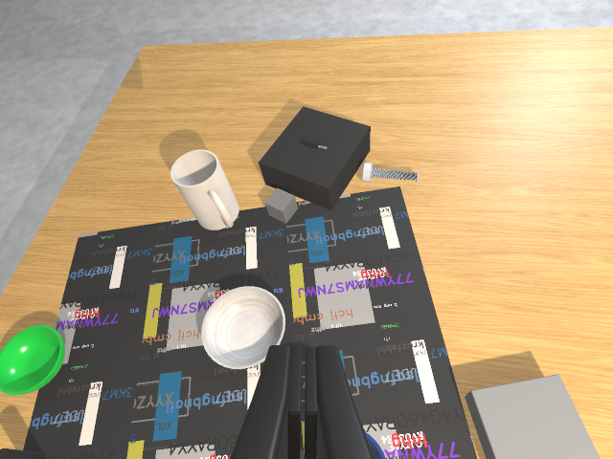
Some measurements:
**Question:** What distance separates the plug at (312,144) from the camera?
**Answer:** 61.9 centimeters.

**Question:** What distance separates the mug at (207,191) from the camera?
**Answer:** 56.1 centimeters.

**Question:** What distance separates the point at (556,37) from the camera?
**Answer:** 78.1 centimeters.

**Question:** What distance separates the point at (170,148) from the camera?
**Answer:** 75.0 centimeters.

**Question:** What distance separates the box at (530,421) from the camera?
**Answer:** 41.2 centimeters.

**Question:** What distance separates the bowl at (242,327) from the camera?
**Answer:** 53.8 centimeters.

**Question:** Can you tell how far the point at (215,12) is from the camera?
**Answer:** 230.3 centimeters.

